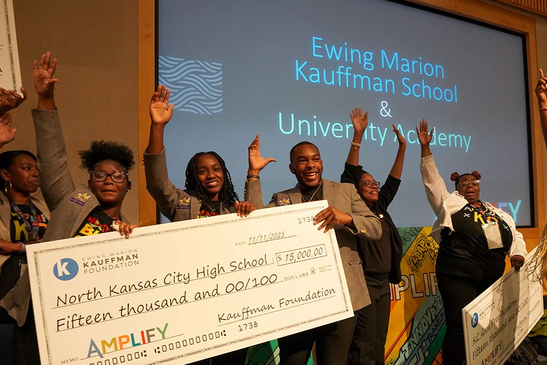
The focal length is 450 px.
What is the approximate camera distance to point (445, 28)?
4275mm

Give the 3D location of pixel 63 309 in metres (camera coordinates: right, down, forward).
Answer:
(-0.71, 0.44, 1.61)

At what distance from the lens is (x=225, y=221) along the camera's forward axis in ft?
6.12

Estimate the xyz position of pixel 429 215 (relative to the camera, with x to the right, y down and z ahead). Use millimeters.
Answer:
(1396, 293, 3913)

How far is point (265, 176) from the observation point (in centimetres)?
335

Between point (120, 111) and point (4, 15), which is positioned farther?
point (120, 111)

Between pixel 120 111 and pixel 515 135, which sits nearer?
pixel 120 111

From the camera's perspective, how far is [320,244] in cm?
196

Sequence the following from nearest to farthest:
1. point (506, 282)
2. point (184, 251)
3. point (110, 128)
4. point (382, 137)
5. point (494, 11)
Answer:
1. point (184, 251)
2. point (506, 282)
3. point (110, 128)
4. point (382, 137)
5. point (494, 11)

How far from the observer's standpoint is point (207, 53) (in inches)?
129

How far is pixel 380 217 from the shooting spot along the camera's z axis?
2683 millimetres

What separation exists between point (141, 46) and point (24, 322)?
1.94 metres

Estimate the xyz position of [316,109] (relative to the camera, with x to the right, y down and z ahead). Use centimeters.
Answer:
(35, -56, 357)

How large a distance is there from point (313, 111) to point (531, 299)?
2035 millimetres

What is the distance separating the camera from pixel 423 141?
10.0ft

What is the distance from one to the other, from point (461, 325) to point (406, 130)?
73.2 inches

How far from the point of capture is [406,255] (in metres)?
3.26

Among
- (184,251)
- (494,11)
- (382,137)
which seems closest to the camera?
(184,251)

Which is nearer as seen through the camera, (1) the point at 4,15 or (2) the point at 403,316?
(1) the point at 4,15

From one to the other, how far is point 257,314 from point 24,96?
1220 millimetres

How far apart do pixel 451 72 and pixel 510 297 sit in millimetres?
2478

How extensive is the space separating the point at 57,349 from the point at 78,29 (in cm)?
203

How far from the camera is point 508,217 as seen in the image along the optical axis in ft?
9.45
